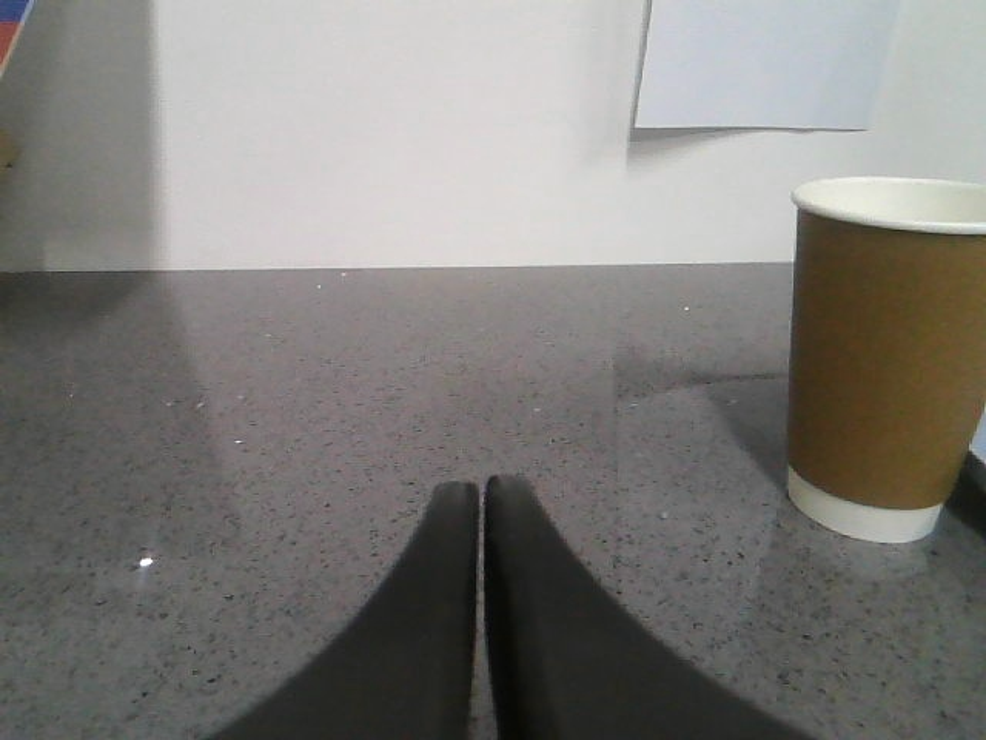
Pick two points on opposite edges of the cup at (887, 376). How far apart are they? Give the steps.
Actual span ≈ 14.5 cm
Edges: (885, 541), (890, 178)
Span in pixels = √((890 − 885)² + (541 − 178)²) = 363 px
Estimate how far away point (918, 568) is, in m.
0.277
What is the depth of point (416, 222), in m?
0.654
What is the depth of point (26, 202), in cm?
63.9
